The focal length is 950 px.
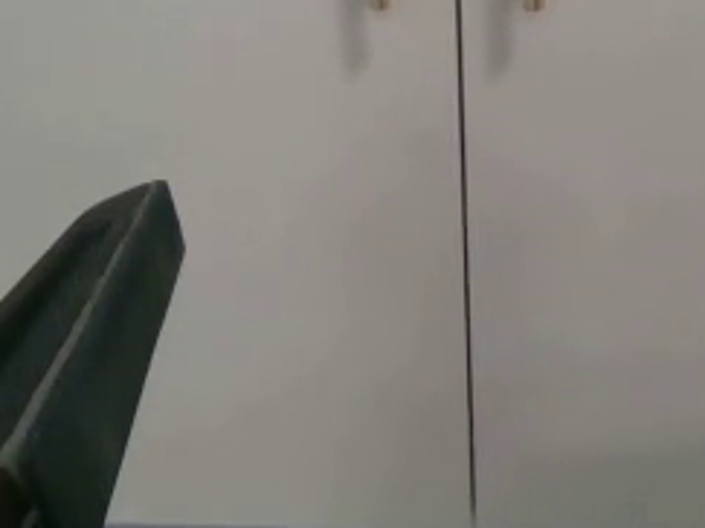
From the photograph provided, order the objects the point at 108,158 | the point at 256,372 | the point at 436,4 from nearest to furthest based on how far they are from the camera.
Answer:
the point at 436,4, the point at 108,158, the point at 256,372

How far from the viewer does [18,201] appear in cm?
61.4

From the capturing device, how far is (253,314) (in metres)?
0.644

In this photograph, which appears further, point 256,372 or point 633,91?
point 256,372

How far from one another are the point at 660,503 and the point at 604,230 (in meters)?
0.261

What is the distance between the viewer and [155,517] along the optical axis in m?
0.779

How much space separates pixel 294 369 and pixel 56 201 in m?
0.192

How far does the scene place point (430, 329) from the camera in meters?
0.634

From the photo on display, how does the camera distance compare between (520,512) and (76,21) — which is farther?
(520,512)

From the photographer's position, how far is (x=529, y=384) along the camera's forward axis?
2.135 feet

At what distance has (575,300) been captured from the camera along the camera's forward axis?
603mm

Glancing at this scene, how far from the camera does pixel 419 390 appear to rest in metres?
0.667

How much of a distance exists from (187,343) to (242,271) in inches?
3.06

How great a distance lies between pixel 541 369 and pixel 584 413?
0.052 m

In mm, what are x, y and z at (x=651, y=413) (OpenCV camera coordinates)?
(213, 107, 653)

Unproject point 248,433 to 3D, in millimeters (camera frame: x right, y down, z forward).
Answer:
(-75, 125, 712)

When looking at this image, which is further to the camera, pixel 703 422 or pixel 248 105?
pixel 703 422

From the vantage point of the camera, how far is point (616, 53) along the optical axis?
501 mm

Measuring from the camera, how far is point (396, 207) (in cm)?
57.9

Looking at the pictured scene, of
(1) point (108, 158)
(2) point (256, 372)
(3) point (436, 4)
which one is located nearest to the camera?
(3) point (436, 4)

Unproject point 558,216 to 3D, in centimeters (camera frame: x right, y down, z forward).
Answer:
(12.7, -2.9, 56.8)

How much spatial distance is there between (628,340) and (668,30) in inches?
8.63

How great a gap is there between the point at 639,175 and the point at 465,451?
0.854ft
